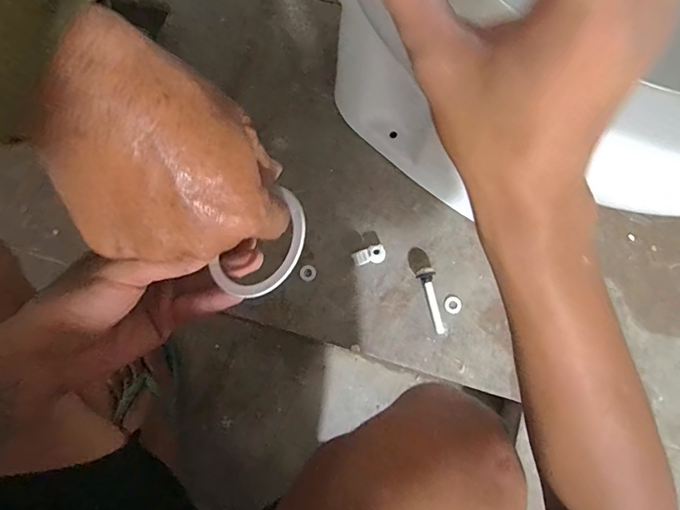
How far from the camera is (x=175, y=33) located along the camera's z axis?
26.75 inches

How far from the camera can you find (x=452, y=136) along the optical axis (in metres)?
0.176

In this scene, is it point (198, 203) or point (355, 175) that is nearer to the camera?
point (198, 203)

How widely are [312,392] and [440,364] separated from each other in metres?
0.196

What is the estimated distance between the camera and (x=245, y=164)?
0.721 ft

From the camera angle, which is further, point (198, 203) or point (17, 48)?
point (198, 203)

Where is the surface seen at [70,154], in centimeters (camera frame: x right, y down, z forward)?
(-11.2, -4.2, 19.6)

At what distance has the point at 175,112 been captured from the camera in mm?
195

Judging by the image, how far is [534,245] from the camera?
0.194m

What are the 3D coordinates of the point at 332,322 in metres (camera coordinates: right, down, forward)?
(-0.009, 0.086, 0.581)

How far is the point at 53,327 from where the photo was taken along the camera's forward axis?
0.825ft

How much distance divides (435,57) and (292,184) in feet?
1.593

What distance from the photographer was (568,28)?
12.6 cm

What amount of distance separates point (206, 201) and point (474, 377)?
442 mm

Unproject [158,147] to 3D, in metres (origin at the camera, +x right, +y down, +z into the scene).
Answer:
(-0.077, -0.046, 0.197)

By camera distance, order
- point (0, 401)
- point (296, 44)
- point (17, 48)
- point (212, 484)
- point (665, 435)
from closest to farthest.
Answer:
point (17, 48)
point (0, 401)
point (665, 435)
point (212, 484)
point (296, 44)

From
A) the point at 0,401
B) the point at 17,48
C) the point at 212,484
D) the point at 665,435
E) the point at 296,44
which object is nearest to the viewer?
the point at 17,48

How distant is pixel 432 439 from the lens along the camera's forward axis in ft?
0.769

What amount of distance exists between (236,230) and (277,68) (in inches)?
20.47

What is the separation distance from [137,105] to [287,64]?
53.6 cm

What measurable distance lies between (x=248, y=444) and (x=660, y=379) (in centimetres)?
53.9

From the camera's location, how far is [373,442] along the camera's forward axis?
0.249m

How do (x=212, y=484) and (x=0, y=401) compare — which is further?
(x=212, y=484)
